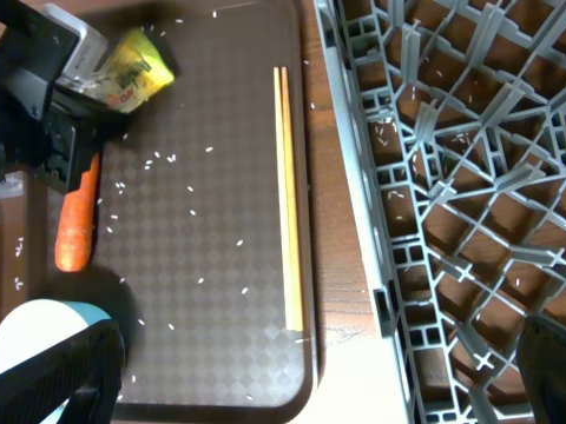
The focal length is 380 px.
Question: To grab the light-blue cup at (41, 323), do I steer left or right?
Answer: Pretty sure it's left.

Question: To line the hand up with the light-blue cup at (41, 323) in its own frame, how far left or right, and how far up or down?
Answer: It's 10.0 in to the left and 6.4 in down in the gripper's frame.

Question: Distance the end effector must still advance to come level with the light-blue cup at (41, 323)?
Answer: About 7.6 in, forward only.

